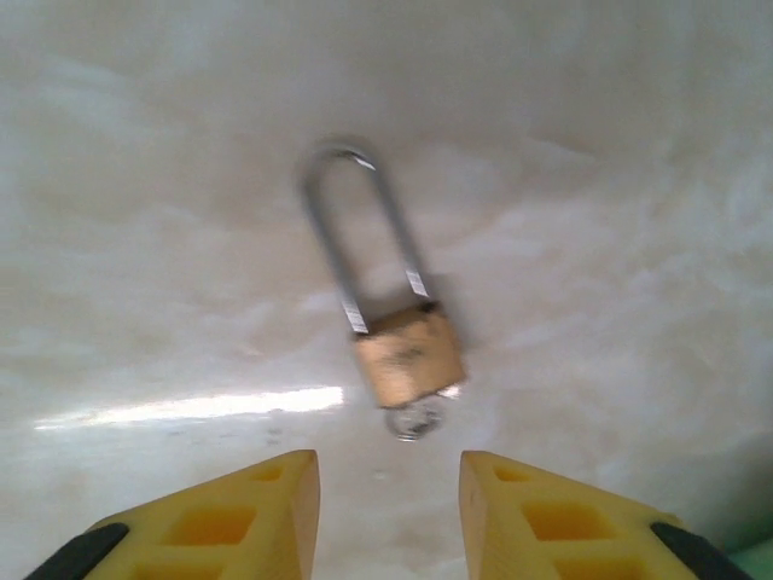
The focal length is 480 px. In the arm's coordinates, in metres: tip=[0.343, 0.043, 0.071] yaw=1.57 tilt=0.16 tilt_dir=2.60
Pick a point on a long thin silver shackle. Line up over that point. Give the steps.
Long thin silver shackle: at (417, 283)
Where the gripper would land: (373, 359)
Offset right in the image ≈ 0.014 m
Offset up in the image ≈ 0.020 m
Image right, in the arm's axes = (cos(yaw), sin(yaw)) = (cos(1.57), sin(1.57)) = (0.001, 1.000)
Image up, in the arm's axes = (-sin(yaw), cos(yaw)) = (-1.000, 0.001)
Move = offset right × image right + offset up × image up = 0.014 × (0.001, 1.000) + 0.020 × (-1.000, 0.001) = (-0.020, 0.014) m
Target = tip + move = (0.343, 0.043) + (-0.020, 0.014) = (0.323, 0.057) m
Length of the move = √((-0.020)² + 0.014²) = 0.024 m
Lined up before moving (within 0.02 m)? 0.024 ≥ 0.02, so no
